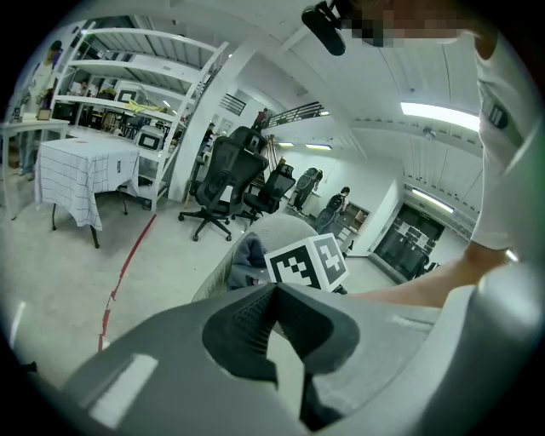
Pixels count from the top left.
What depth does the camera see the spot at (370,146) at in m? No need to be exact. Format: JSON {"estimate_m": 2.4}
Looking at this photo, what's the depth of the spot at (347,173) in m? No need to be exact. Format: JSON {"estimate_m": 3.2}
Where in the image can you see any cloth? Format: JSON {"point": [247, 255]}
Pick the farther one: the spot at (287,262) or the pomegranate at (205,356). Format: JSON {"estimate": null}
